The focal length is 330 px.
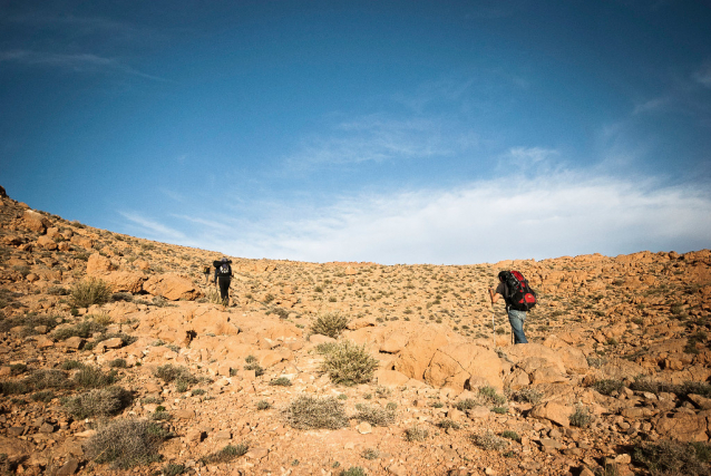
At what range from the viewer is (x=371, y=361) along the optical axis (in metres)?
7.90

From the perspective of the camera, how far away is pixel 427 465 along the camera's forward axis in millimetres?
4168

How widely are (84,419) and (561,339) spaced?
13407 mm

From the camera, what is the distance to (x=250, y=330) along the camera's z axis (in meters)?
10.8

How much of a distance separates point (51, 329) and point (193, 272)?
1532cm

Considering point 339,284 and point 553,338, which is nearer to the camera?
point 553,338

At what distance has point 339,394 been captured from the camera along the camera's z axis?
694cm

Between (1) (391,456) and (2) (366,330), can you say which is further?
(2) (366,330)

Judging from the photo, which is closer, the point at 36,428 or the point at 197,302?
the point at 36,428

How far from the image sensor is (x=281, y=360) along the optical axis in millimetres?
8875

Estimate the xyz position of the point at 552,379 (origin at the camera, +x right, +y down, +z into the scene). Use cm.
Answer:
(381, 274, 635)

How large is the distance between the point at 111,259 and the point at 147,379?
50.8 ft

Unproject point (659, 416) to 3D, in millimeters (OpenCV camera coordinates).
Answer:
(4212, 2473, 4543)

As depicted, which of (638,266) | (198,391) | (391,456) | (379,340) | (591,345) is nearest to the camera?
(391,456)

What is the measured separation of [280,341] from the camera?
10703 mm

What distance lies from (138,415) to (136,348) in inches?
127

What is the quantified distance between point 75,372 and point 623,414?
9578 mm

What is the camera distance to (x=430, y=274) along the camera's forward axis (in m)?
35.3

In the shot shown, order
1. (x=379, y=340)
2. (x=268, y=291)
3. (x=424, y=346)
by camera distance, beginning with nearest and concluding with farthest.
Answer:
(x=424, y=346)
(x=379, y=340)
(x=268, y=291)

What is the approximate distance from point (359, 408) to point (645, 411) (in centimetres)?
437

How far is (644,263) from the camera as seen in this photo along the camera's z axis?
29609 mm

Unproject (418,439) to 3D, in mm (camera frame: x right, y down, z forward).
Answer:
(918, 2940, 4773)

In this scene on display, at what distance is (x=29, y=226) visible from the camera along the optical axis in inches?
742
